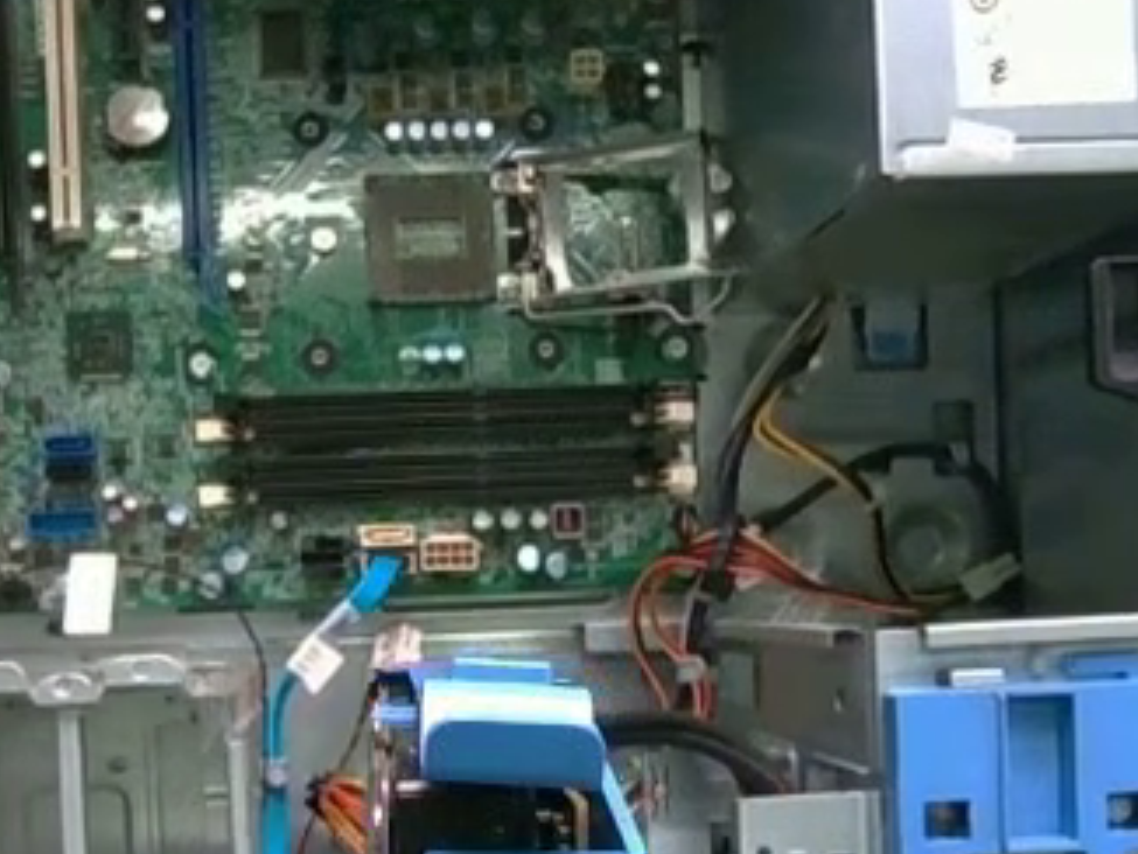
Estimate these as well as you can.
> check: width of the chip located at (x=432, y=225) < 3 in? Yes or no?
yes
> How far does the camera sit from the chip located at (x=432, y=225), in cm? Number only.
45.5
